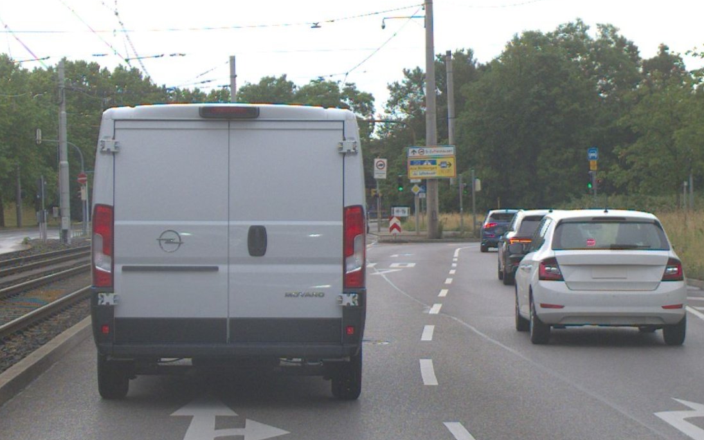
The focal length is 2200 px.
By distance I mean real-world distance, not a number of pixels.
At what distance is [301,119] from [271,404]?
7.26ft

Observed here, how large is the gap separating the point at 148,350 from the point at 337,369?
1340 mm

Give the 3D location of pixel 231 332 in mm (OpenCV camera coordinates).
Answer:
(-842, 784, 15417)

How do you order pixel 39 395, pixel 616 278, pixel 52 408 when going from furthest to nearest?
pixel 616 278 → pixel 39 395 → pixel 52 408

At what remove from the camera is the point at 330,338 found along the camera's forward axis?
1541 cm

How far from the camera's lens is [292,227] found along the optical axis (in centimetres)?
1541

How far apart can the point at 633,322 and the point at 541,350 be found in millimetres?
997

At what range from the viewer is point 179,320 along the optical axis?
1540 cm

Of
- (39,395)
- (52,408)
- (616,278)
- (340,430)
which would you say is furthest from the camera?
(616,278)

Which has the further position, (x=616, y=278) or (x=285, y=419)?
(x=616, y=278)

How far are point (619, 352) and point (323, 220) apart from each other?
7761mm

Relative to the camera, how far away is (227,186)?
15409mm

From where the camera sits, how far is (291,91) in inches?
607

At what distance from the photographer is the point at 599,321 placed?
74.6 feet

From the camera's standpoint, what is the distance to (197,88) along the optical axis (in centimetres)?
1536

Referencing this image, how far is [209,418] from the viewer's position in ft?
50.7

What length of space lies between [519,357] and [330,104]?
647cm

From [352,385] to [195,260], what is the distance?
5.26 ft

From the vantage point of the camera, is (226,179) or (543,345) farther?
(543,345)

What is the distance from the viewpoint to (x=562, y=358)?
21387mm

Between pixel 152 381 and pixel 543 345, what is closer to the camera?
pixel 152 381

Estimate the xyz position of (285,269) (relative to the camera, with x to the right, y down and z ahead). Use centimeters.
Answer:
(-47, 34, 1543)

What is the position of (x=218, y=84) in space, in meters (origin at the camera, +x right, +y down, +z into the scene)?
(-0.94, -0.94, 15.43)
